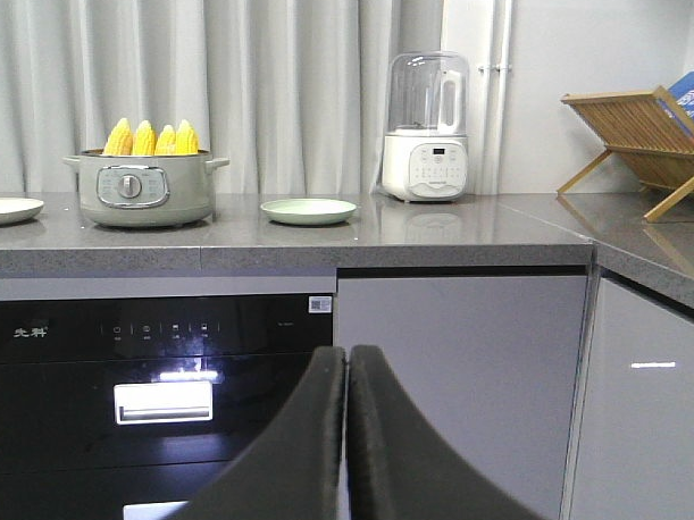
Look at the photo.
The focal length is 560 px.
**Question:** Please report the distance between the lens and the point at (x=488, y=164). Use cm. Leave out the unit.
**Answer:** 160.0

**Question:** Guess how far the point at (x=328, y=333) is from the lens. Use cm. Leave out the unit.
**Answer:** 101.4

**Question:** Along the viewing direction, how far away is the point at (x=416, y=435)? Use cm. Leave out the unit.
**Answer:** 8.3

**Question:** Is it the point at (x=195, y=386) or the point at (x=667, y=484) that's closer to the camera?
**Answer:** point at (x=667, y=484)

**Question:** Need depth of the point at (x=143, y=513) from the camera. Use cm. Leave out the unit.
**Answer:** 106.5

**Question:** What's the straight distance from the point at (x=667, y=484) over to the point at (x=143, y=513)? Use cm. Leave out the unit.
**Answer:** 88.8

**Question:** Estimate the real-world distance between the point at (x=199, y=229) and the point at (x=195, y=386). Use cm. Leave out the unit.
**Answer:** 28.8

